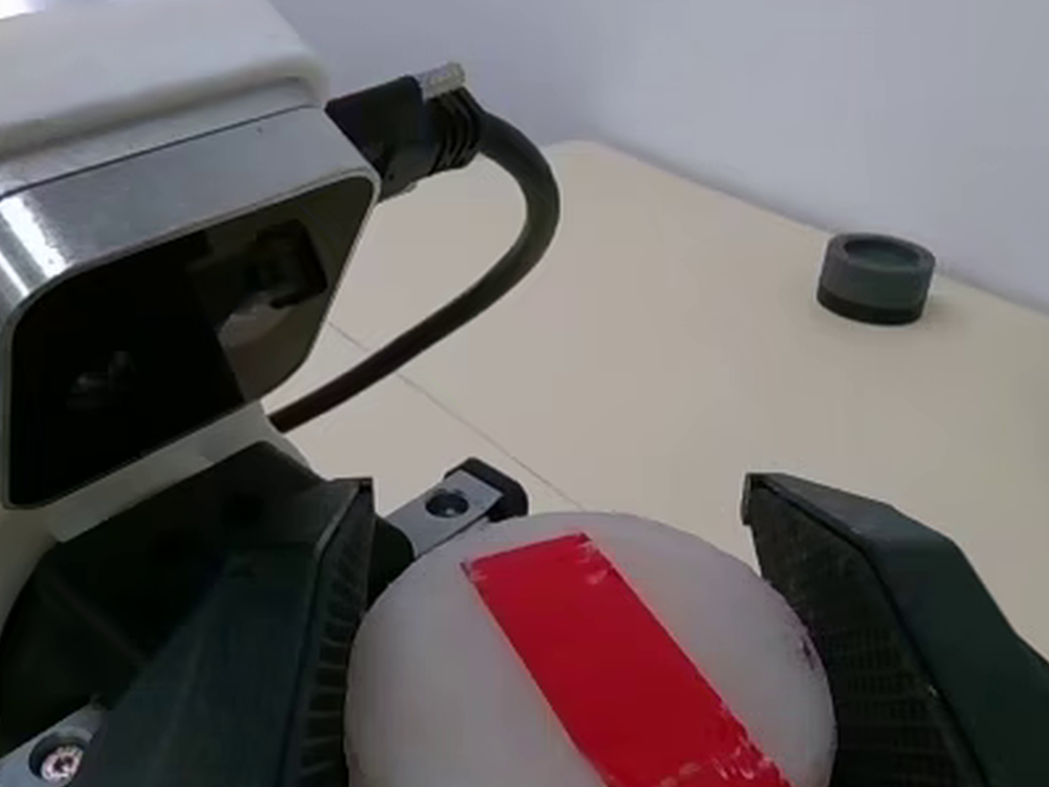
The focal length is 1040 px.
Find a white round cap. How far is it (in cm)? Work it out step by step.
Position in the image: (587, 717)
Endpoints: (352, 779), (825, 779)
Span in the image = 825 - 352 = 473 px
Actual span ≈ 3.4 cm
Distance = focal length × actual span / span in the image = 1040 × 3.4 / 473 = 7.5 cm
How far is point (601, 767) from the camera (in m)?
0.071
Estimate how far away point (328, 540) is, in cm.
8.4
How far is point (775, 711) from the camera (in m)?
0.075
